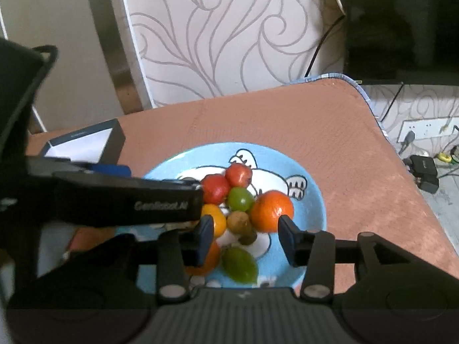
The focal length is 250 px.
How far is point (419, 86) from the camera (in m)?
0.59
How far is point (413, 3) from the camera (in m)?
0.36
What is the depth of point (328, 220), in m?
0.24
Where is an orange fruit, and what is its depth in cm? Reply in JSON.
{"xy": [273, 204], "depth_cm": 21.4}
